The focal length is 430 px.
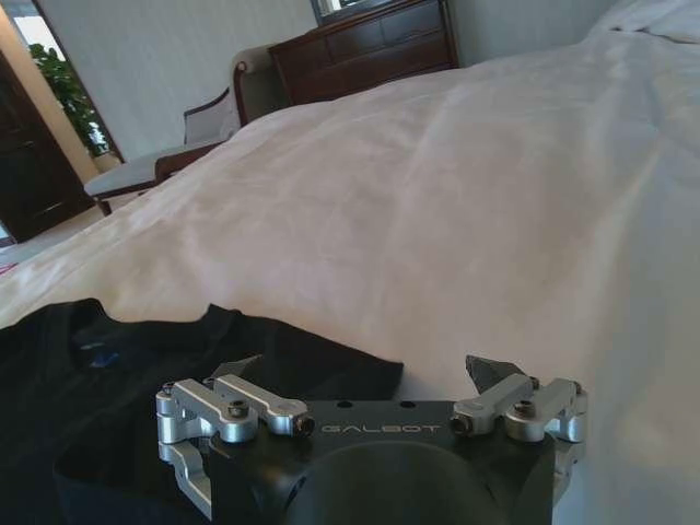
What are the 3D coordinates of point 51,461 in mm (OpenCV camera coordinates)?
(-166, 110, 241)

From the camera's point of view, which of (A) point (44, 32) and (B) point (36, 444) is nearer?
(B) point (36, 444)

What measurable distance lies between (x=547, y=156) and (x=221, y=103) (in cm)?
341.9

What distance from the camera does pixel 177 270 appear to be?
0.45 metres

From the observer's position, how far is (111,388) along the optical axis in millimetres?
295

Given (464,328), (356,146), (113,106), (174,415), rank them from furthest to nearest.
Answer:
(113,106)
(356,146)
(464,328)
(174,415)

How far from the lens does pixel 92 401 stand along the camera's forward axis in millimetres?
288

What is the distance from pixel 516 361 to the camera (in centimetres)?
21.9

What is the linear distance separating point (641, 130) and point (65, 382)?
548 millimetres

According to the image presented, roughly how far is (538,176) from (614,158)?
6.5 cm

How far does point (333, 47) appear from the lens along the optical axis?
8.696ft

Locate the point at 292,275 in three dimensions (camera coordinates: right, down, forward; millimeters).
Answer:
(-45, 7, 376)

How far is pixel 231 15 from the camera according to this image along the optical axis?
10.387 feet

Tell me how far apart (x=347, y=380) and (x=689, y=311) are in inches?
6.90

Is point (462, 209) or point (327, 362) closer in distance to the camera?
point (327, 362)

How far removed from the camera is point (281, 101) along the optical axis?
3.19m

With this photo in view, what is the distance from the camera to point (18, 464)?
24.9 cm

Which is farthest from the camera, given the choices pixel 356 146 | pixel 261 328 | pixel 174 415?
pixel 356 146

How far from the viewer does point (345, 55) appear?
265.3 cm

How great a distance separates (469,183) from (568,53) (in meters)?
0.74

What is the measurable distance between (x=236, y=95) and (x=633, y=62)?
251.2cm

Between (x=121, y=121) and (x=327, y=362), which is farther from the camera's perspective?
(x=121, y=121)

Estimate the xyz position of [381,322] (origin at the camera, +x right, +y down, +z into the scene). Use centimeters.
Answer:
(2.5, 3.7, 28.8)
